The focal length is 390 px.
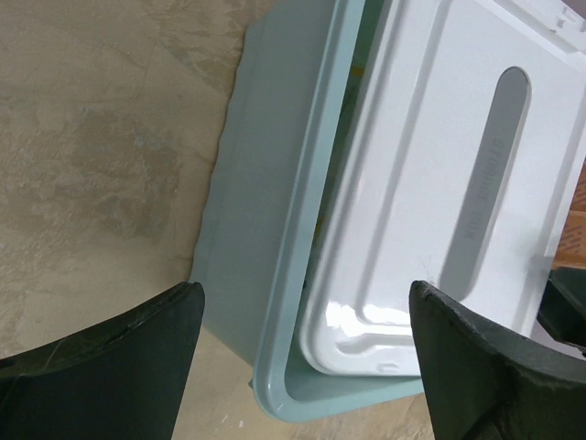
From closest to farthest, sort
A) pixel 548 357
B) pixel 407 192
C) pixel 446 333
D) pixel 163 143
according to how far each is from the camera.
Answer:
pixel 548 357, pixel 446 333, pixel 407 192, pixel 163 143

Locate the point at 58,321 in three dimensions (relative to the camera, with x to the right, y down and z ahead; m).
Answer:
(-0.151, 0.065, 0.264)

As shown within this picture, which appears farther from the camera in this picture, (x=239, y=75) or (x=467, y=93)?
(x=239, y=75)

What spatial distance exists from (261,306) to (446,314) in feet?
0.402

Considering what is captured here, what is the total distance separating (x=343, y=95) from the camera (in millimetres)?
204

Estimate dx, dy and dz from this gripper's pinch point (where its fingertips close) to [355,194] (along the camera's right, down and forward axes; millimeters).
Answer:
(29, -40, 58)

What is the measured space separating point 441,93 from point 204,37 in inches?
7.31

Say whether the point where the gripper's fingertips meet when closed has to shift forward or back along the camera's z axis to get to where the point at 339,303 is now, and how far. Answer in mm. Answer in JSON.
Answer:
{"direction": "forward", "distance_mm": 62}

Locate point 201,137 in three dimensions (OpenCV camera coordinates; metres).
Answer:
(-0.070, -0.064, 0.315)

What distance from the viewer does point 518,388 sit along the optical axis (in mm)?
64

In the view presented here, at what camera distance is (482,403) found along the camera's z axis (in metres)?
0.078

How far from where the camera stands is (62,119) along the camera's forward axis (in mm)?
254

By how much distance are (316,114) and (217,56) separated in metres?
0.153

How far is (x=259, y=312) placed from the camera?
20.9 centimetres

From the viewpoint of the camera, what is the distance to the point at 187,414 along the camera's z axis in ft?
1.092

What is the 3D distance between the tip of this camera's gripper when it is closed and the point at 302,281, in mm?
53

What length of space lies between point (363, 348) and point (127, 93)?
228mm

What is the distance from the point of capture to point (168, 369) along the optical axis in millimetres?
118

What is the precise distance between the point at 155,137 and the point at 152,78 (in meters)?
0.041

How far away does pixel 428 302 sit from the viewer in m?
0.119

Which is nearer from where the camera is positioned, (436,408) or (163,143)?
(436,408)

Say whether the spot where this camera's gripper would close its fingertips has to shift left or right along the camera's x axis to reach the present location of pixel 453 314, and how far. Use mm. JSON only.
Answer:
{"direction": "right", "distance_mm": 38}

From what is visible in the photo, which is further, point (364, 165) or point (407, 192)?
point (407, 192)

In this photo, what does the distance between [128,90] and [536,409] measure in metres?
0.290

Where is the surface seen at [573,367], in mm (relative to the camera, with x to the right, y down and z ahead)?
(52, 27, 68)

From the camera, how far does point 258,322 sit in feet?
0.684

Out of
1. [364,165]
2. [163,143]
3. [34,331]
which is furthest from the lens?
[163,143]
